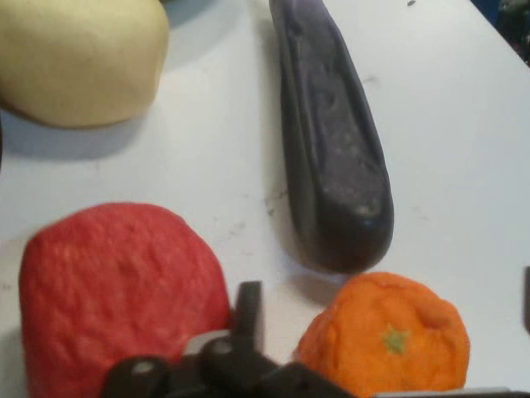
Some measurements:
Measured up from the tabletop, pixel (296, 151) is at 2.6 cm.
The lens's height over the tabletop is 22.6 cm.
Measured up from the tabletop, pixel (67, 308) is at 6.9 cm.
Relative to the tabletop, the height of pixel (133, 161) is 0.0 cm.
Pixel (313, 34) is 3.4 cm above the tabletop.
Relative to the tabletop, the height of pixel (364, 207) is 3.7 cm.
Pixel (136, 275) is 7.1 cm above the tabletop.
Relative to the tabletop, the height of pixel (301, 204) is 2.3 cm.
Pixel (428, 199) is 0.0 cm above the tabletop.
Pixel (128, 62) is 4.4 cm above the tabletop.
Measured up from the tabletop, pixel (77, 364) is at 6.8 cm.
